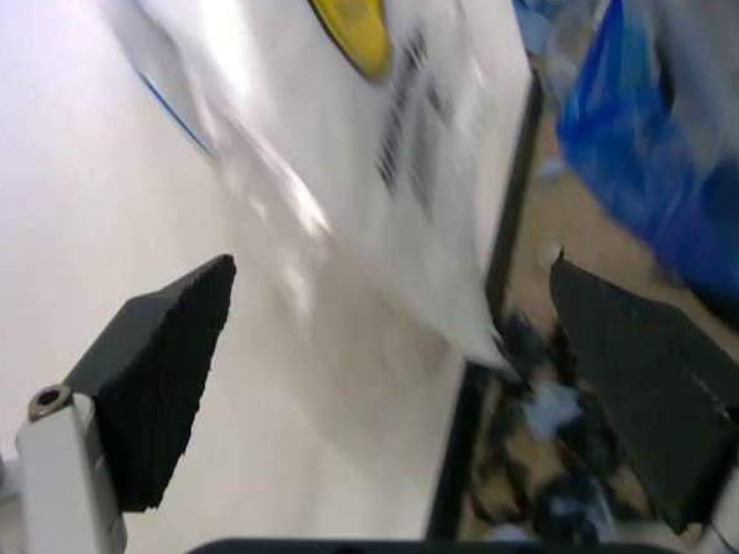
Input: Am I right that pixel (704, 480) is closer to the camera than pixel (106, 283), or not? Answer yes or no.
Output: yes
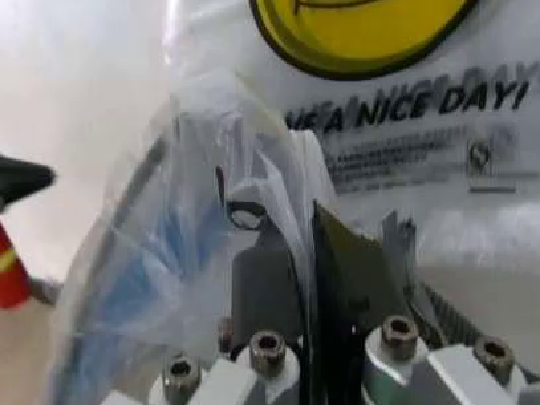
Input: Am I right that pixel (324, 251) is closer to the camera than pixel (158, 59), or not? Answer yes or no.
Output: yes
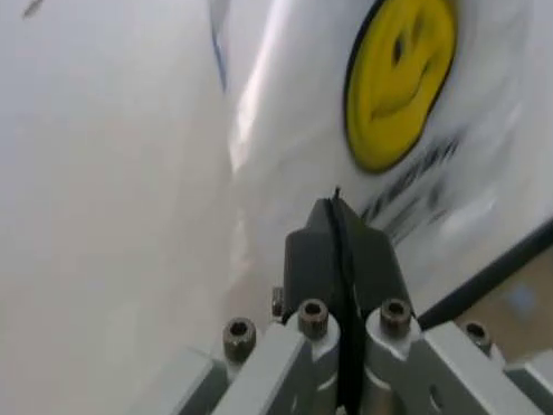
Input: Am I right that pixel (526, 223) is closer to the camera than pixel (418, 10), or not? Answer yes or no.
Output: no
